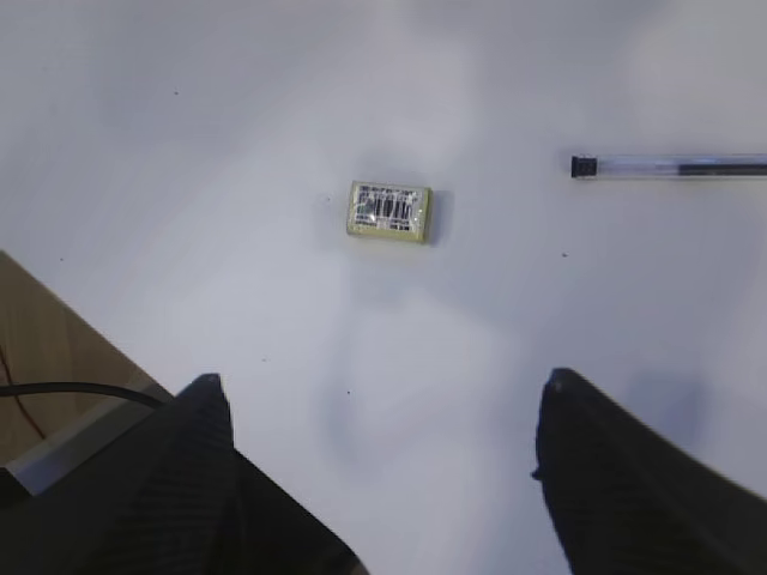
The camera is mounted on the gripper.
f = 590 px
The physical length of the eraser comes to roughly 3 cm.
The z-distance from the camera to the eraser is 23 cm.
The real-world width of the eraser is close to 2 cm.
